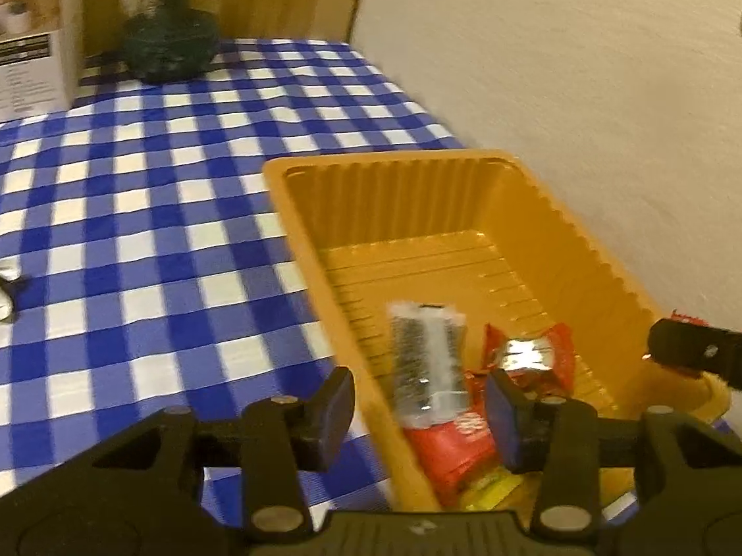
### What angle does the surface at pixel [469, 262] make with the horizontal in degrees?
1

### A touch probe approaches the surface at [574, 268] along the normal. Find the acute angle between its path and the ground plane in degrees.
13

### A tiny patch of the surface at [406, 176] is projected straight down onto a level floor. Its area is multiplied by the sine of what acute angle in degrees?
16

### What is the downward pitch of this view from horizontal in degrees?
45

